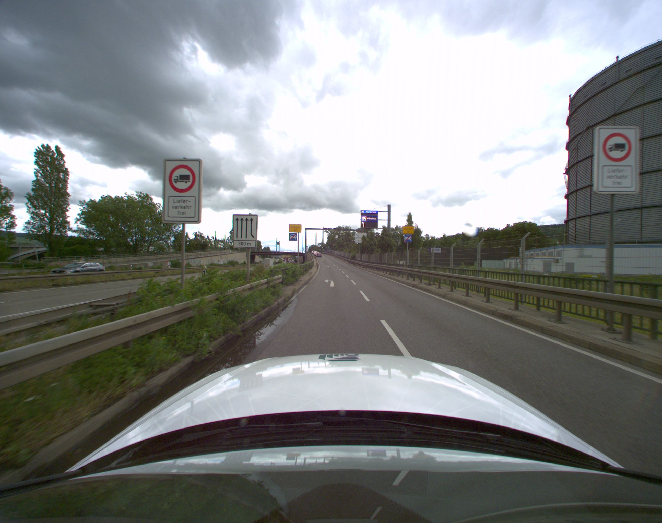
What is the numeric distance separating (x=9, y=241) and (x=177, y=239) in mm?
27695

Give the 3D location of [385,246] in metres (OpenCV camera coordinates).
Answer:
(5.94, -1.59, 29.45)

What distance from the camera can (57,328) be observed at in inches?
167

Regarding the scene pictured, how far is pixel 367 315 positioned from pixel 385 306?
1566mm

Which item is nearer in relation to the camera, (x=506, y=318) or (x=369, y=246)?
(x=506, y=318)

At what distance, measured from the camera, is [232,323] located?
16.7 ft

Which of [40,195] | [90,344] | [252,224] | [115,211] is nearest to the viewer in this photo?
[90,344]

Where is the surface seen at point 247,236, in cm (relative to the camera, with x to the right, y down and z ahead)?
(-423, -112, 1183)

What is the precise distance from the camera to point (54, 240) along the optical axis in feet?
139

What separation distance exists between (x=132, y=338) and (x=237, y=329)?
190 centimetres

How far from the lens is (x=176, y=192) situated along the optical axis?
514 centimetres

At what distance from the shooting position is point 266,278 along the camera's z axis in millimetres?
10483

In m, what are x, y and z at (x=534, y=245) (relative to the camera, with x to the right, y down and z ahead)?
(6.05, -0.45, 7.55)

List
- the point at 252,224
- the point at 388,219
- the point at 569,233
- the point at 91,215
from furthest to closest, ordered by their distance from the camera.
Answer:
1. the point at 91,215
2. the point at 388,219
3. the point at 252,224
4. the point at 569,233

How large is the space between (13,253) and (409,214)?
6266 centimetres

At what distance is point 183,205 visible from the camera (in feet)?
16.7

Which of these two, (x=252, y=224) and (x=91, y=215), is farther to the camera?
(x=91, y=215)

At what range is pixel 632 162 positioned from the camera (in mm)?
4939

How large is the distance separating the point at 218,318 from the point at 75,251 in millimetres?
65187

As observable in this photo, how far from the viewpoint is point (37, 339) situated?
3.99m

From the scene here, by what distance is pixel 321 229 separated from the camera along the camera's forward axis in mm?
49926

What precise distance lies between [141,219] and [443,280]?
68.1 metres
